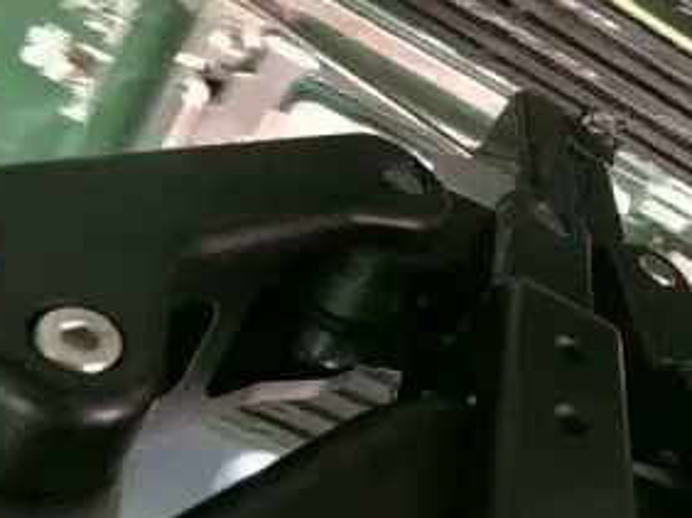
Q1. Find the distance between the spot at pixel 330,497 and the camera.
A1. 3.0 inches

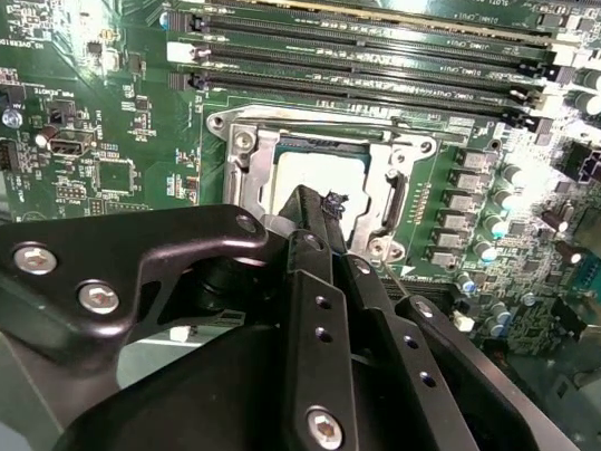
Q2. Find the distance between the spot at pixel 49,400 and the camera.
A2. 2.4 inches

